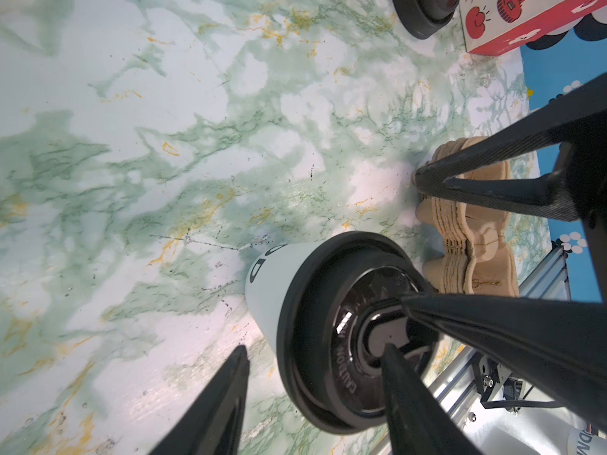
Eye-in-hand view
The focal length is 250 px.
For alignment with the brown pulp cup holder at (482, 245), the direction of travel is right.
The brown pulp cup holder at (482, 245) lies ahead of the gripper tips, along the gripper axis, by 0.168 m.
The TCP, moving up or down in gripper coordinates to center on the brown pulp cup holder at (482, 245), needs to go 0.064 m down.
